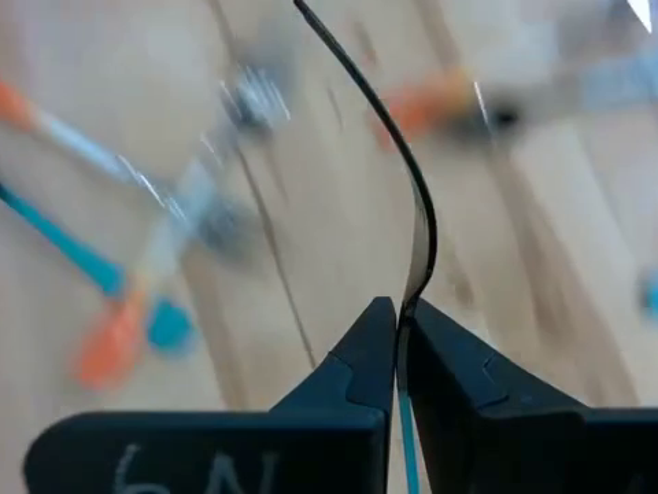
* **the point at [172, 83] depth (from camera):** 24.2 centimeters
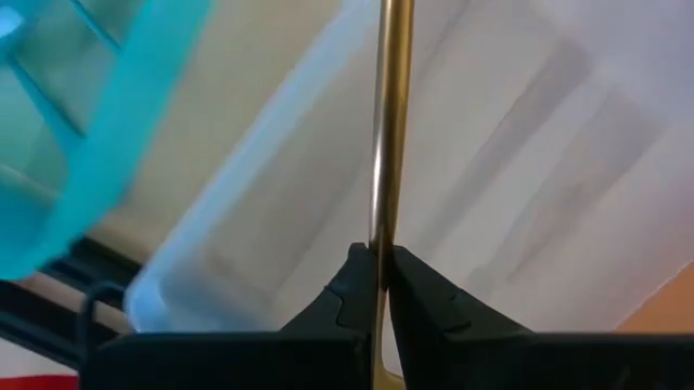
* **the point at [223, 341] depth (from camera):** 3.5 centimeters
